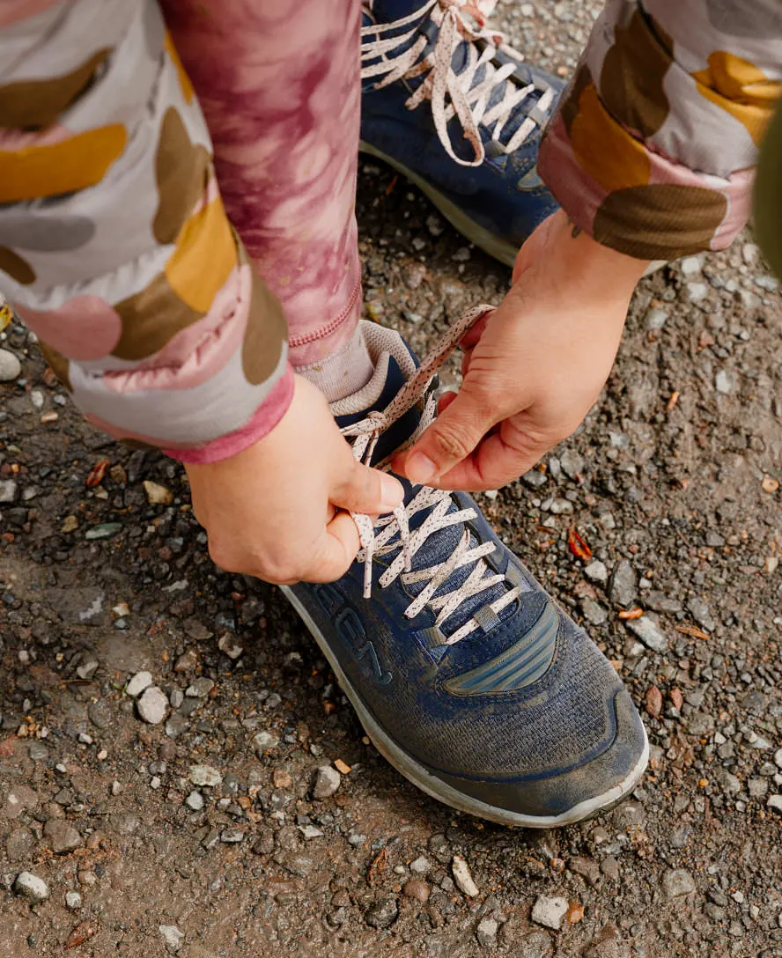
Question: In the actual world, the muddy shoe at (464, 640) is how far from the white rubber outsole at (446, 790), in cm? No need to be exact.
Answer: 6

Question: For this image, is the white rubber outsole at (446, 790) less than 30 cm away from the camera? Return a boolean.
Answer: false

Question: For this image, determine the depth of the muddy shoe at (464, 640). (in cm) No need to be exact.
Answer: 54

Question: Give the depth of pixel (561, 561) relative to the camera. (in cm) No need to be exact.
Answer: 61

